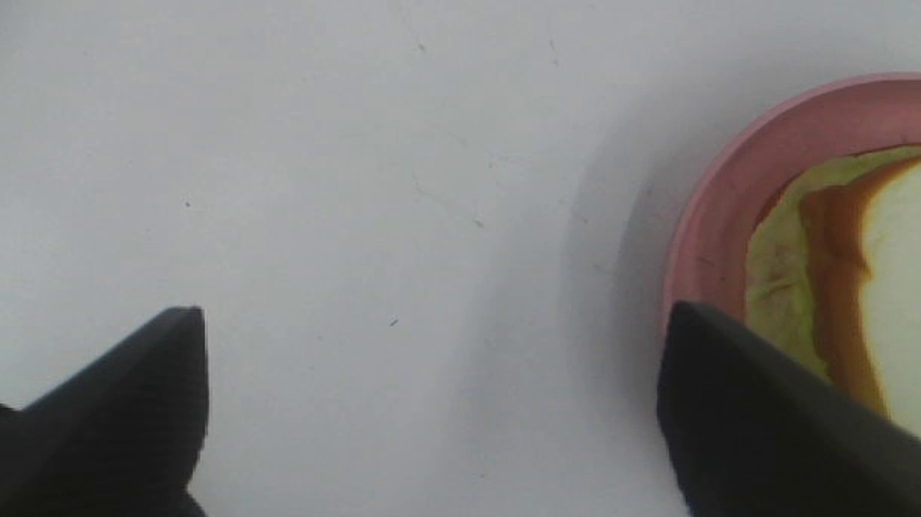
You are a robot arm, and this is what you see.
Should the end effector go left or right so it's aligned with the round pink plate at (x=716, y=194)?
A. right
B. left
=> A
Should the end effector go left or right so it's aligned with the sandwich at (x=861, y=269)?
A. right
B. left
=> A
After going 30 cm forward, am I still short of the sandwich at (x=861, y=269)?
A. No
B. Yes
=> A
How much does the wrist need to advance for the fingertips to be even with the round pink plate at (x=716, y=194)?
A. 10 cm
B. 18 cm
=> B
